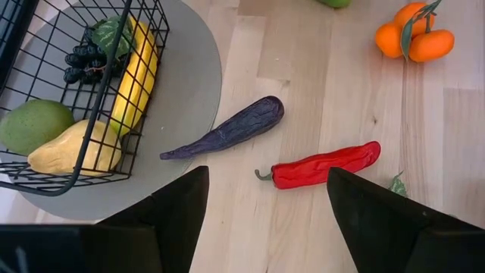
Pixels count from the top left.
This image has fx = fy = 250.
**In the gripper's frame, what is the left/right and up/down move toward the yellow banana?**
Left 0.157 meters, up 0.021 meters

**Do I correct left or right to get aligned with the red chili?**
Right

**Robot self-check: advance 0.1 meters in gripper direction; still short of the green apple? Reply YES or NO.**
YES

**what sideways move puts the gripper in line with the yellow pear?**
Left 0.202 meters

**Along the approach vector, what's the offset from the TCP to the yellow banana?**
0.250 meters

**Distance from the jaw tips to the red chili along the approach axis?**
0.155 meters

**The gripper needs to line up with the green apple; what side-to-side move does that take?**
Left 0.273 meters

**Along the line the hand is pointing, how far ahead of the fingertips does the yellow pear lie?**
0.153 meters

